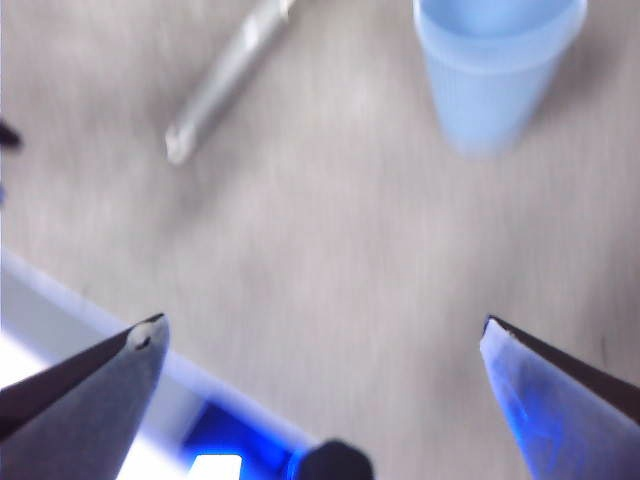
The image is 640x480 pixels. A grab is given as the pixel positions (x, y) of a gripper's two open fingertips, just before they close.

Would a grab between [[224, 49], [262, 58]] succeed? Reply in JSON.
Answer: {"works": true}

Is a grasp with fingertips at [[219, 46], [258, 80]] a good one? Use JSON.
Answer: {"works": true}

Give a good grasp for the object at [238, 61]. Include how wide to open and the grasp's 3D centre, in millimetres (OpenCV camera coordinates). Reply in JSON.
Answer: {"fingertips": [[211, 61], [251, 80]], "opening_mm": 48, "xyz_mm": [-83, -144, 388]}

